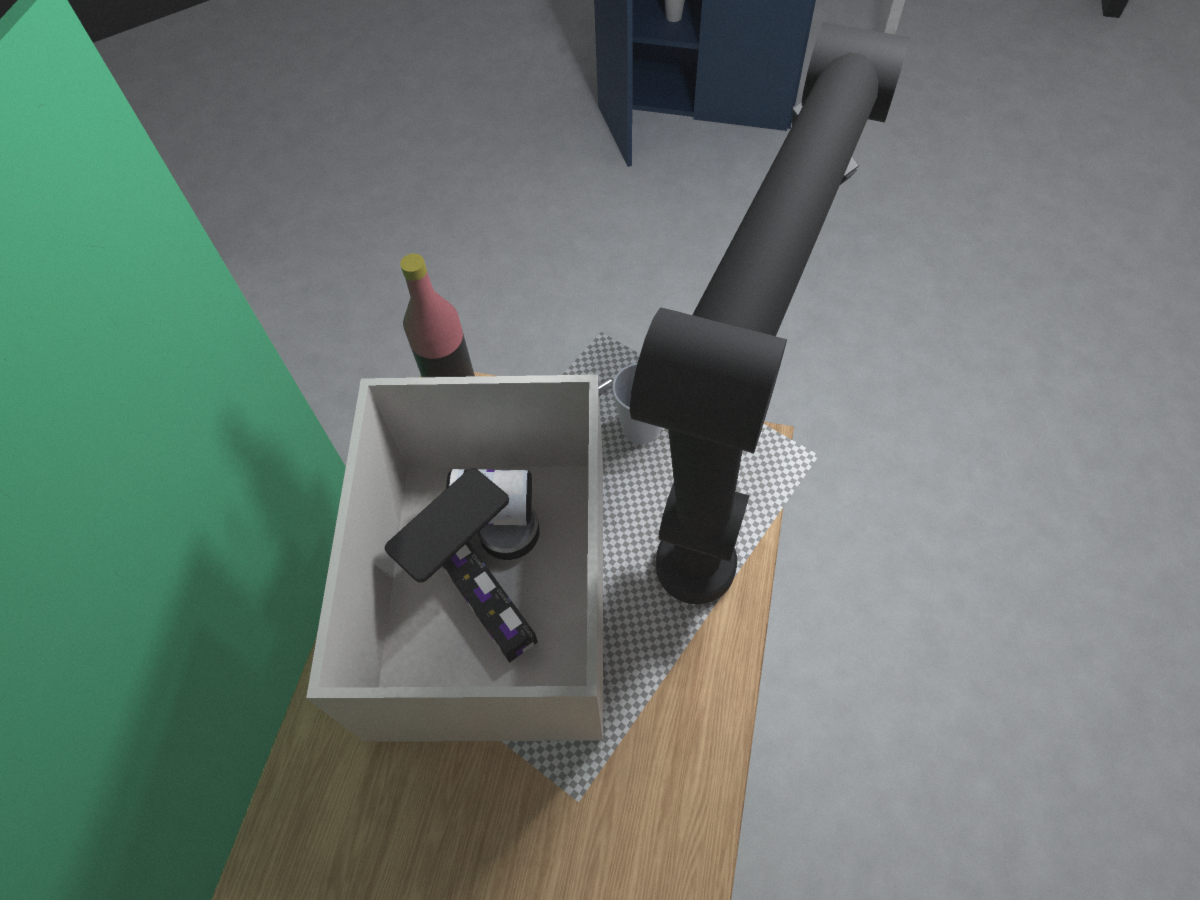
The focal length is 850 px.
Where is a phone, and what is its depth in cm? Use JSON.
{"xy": [446, 525], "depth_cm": 107.6}
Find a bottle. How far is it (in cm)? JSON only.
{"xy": [433, 326], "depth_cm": 113.6}
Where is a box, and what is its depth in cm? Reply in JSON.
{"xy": [490, 603], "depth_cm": 111.3}
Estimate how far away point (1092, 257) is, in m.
2.328
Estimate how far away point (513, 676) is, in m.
1.104
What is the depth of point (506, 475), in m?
1.129
